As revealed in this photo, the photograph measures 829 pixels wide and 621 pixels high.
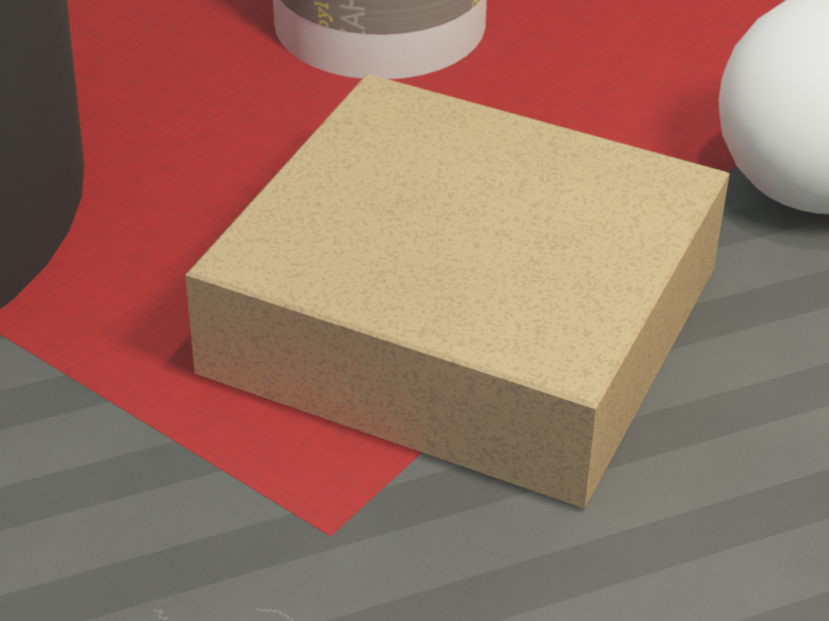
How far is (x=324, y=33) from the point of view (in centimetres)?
49.4

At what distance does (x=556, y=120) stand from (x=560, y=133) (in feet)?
0.198

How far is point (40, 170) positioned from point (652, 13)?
20.5 centimetres

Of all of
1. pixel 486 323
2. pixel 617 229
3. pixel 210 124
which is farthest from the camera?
pixel 210 124

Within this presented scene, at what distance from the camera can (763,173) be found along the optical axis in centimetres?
43.4

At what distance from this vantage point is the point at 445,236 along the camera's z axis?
1.294ft

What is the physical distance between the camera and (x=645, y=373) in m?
0.392

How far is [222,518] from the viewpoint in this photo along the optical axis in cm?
37.1

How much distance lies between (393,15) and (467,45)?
0.031 meters

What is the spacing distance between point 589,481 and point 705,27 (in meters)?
0.202

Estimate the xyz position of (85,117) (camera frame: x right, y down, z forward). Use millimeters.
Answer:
(-92, -54, 483)

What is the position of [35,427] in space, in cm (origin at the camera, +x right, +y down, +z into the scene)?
(-8.5, 2.6, 39.1)

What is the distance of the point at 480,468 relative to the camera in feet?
1.247

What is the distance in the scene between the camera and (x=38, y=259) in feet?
1.409

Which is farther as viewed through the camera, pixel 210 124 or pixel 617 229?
pixel 210 124

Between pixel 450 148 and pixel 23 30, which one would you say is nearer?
pixel 23 30

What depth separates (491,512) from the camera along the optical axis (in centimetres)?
37.4

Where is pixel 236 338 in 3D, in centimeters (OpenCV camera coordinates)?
(-4.0, 0.6, 39.0)

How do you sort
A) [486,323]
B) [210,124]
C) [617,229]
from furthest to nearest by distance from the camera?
[210,124], [617,229], [486,323]

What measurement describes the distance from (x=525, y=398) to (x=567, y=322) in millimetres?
22

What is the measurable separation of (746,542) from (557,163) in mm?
104

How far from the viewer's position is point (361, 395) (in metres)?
0.383
